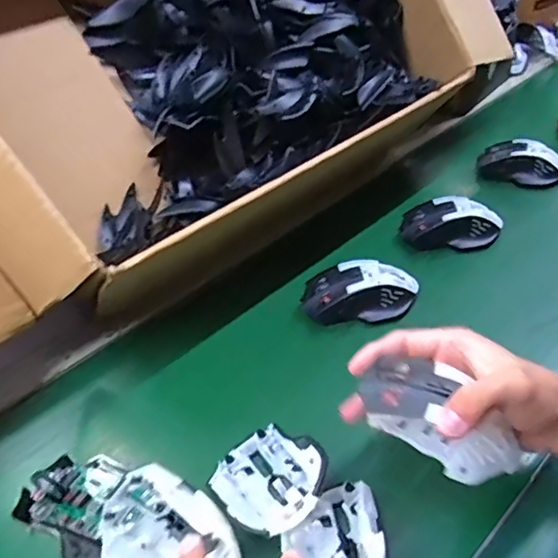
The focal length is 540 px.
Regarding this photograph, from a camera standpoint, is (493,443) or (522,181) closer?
(493,443)

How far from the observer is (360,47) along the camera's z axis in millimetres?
712

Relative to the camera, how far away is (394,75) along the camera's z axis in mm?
708

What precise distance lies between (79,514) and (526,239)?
62.2 centimetres

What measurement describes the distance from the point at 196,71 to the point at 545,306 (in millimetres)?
558

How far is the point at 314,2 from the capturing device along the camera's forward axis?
714 mm

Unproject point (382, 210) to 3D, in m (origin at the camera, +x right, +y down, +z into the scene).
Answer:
(0.180, -0.114, 0.917)

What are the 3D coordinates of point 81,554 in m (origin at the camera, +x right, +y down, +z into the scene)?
(-0.140, 0.201, 0.401)

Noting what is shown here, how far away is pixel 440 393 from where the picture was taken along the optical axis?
31.7cm

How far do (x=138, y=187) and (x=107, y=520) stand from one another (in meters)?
0.40

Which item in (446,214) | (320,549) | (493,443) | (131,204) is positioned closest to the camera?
(493,443)

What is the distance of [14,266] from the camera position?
20.47 inches

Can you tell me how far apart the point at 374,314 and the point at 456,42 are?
14.85 inches

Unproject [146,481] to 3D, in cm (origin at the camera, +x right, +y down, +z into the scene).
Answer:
(-8.8, 13.8, 37.1)

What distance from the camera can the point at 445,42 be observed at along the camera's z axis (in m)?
0.69

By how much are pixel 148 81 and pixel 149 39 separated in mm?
56

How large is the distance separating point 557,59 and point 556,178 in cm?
47.7

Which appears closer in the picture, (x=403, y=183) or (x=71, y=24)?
(x=71, y=24)

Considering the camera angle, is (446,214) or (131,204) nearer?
(446,214)

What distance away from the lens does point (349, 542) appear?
351 mm

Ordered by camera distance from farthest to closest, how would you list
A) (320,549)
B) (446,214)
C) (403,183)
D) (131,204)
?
(403,183) > (131,204) > (446,214) > (320,549)

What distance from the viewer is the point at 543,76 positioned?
39.25 inches

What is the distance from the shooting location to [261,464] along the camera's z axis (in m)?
0.43
